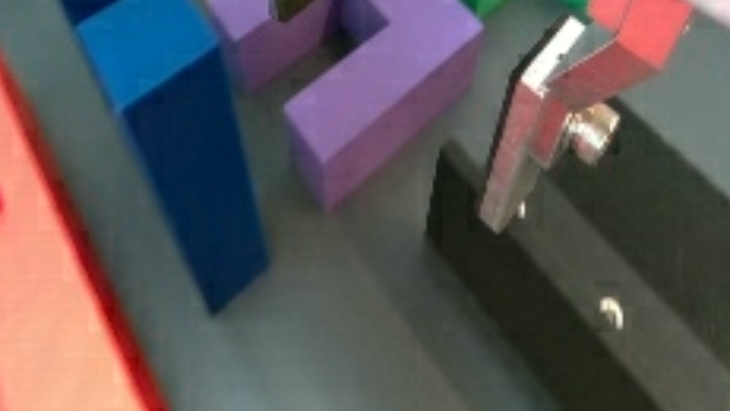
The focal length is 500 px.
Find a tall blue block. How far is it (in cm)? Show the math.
Location: (156, 61)
Opposite edges: (144, 167), (235, 123)
Size in pixels = sqrt((235 - 144)**2 + (167 - 123)**2) = 101 px
Real size ~ 2.9 cm
Depth = focal length * real size / size in pixels = 500 * 2.9 / 101 = 14.4 cm
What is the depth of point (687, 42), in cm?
28.2
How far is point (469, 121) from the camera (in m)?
0.256
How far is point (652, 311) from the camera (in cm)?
20.4
